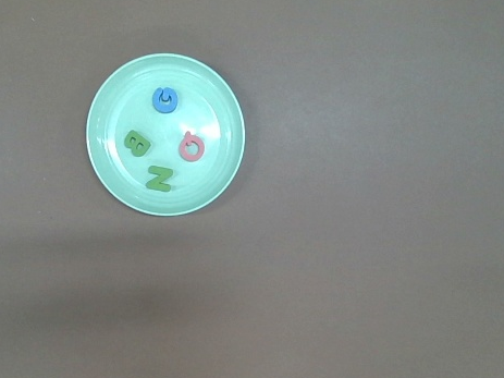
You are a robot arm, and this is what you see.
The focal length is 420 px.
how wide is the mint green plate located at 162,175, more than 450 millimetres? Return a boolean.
False
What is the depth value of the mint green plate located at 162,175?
550 millimetres.
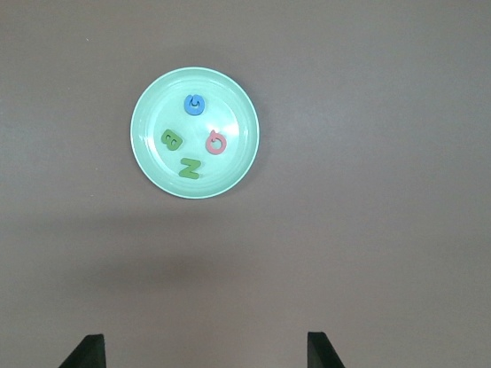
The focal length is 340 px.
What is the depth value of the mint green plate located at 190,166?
551 millimetres.
